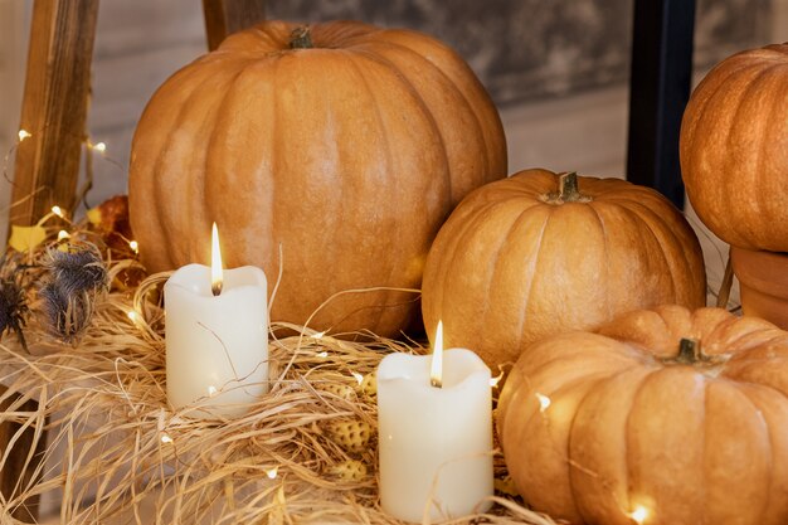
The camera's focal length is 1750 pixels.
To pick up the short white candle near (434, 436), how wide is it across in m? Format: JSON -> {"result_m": 0.07}
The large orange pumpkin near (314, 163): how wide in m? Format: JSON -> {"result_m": 0.28}
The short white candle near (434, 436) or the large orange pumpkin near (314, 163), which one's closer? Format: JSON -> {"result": "short white candle"}
